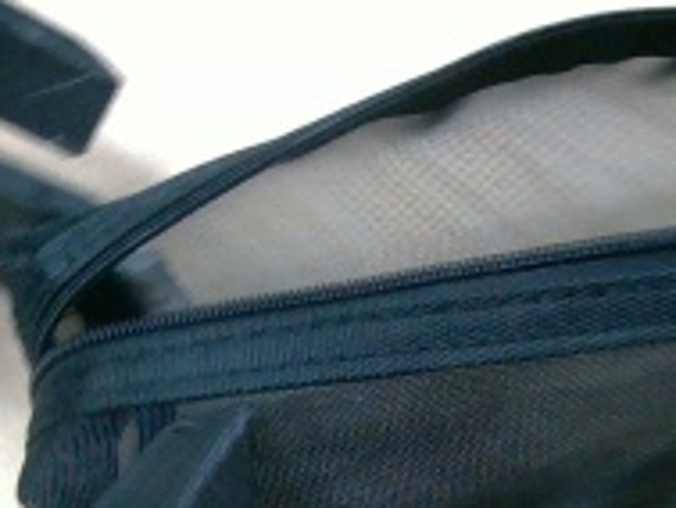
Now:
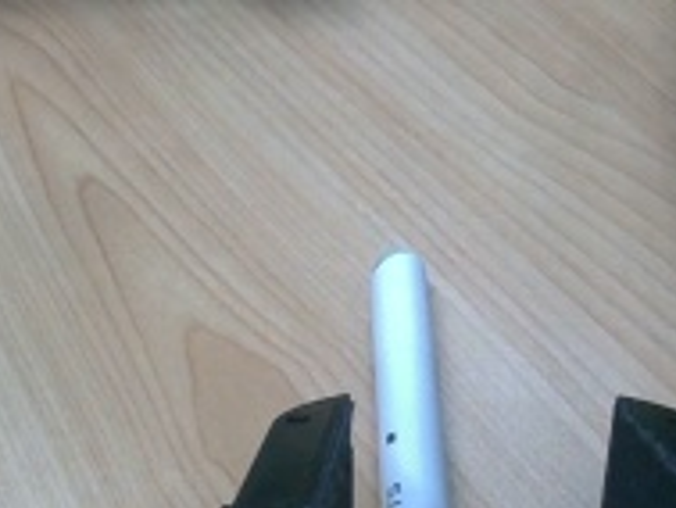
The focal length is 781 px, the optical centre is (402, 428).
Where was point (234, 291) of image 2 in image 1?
out of view
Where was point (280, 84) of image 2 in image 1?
out of view
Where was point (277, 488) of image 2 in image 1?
on the gripper
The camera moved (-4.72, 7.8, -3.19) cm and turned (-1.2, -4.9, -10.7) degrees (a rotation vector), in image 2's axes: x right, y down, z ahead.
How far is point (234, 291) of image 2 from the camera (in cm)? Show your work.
Same point in image 1: out of view, so can't triangulate
Estimated depth ≈ 17.7 cm
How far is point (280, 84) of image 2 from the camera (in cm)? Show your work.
Same point in image 1: out of view, so can't triangulate
Estimated depth ≈ 21.8 cm
